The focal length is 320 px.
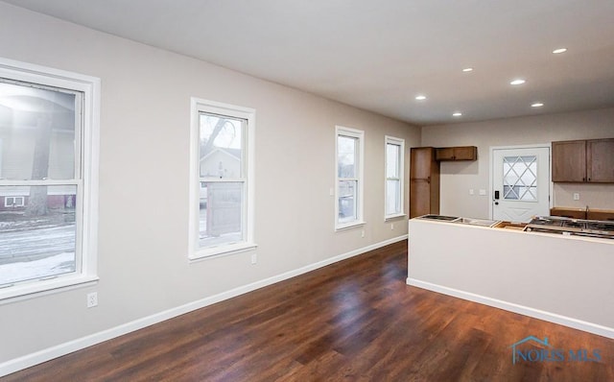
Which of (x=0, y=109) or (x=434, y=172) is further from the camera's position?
(x=434, y=172)

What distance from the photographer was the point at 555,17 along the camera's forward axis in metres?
2.43

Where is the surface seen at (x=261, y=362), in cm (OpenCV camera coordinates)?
(-34, 130, 244)

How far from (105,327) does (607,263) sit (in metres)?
4.44

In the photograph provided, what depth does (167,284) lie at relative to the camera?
3.17 metres

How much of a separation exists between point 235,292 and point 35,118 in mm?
2497

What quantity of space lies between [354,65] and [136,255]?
115 inches

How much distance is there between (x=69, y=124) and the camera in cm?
265

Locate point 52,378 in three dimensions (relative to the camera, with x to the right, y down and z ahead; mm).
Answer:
(-1761, 1297, 2230)

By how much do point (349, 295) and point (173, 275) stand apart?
6.47 feet

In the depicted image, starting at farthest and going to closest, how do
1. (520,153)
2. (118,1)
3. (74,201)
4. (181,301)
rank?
(520,153)
(181,301)
(74,201)
(118,1)

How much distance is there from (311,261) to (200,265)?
1809 mm

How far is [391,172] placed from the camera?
688cm

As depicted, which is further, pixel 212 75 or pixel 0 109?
pixel 212 75

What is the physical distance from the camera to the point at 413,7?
2.31 meters

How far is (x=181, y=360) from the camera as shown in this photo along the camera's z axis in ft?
8.06

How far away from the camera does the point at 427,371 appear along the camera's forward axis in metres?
2.32

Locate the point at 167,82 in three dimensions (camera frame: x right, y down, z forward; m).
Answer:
(-1.36, -1.06, 3.14)

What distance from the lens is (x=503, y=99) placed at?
4.96 m

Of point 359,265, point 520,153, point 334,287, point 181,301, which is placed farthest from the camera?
point 520,153

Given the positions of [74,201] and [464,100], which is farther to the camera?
[464,100]

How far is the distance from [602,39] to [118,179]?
4405mm

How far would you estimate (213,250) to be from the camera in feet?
11.7
